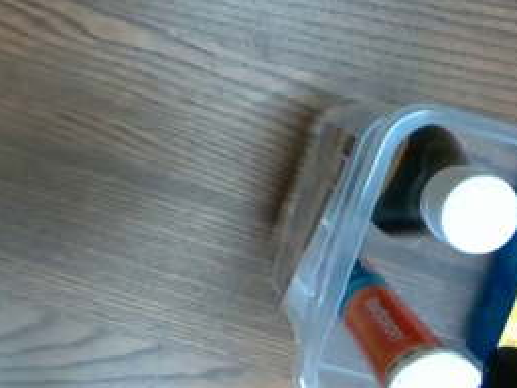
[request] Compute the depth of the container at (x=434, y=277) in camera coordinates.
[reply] 14.4 in
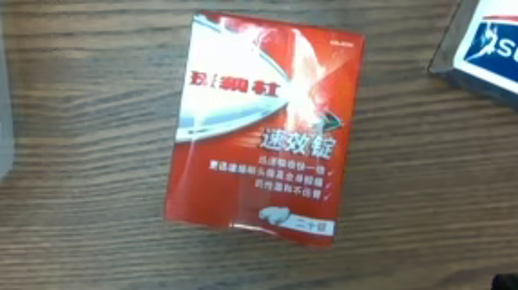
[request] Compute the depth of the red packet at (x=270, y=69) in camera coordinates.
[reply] 9.3 in
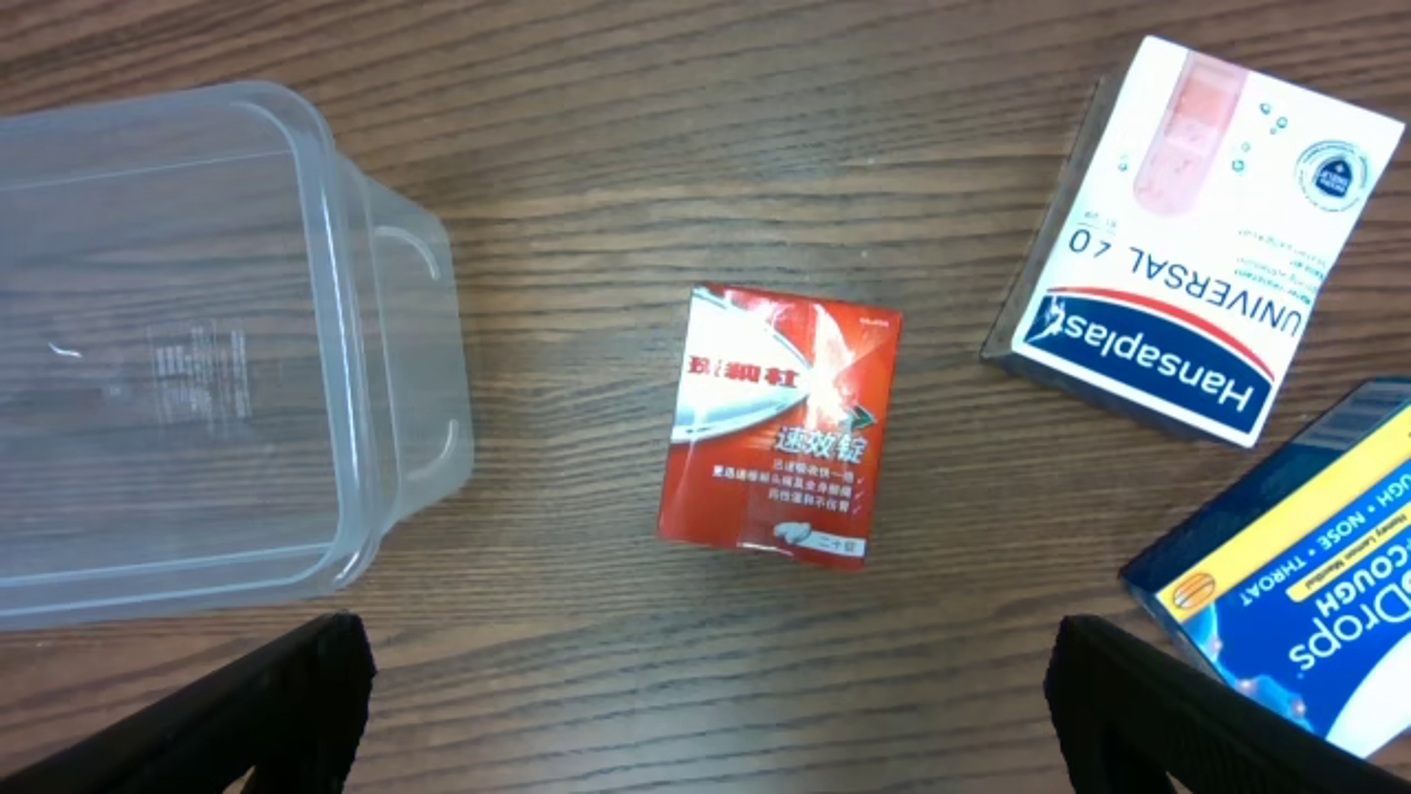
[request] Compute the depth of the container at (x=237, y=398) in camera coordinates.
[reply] 11.4 in
